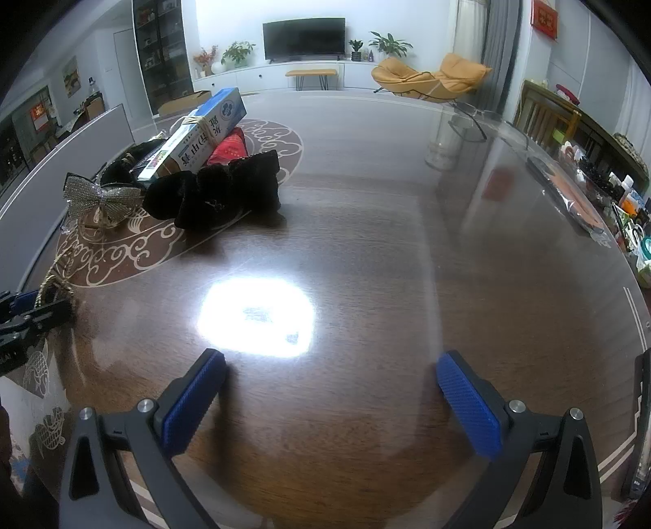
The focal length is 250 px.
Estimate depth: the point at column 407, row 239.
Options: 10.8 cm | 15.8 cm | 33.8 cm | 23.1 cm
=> 15.8 cm
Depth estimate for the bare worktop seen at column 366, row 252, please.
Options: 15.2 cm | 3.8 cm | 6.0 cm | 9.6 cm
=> 15.2 cm
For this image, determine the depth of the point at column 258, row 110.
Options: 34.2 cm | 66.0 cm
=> 34.2 cm
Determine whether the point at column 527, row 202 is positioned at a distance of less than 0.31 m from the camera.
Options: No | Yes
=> Yes
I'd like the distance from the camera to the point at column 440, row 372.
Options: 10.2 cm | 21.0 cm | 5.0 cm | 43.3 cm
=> 10.2 cm
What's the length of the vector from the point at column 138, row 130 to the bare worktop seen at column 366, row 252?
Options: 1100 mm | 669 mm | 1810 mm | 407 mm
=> 669 mm
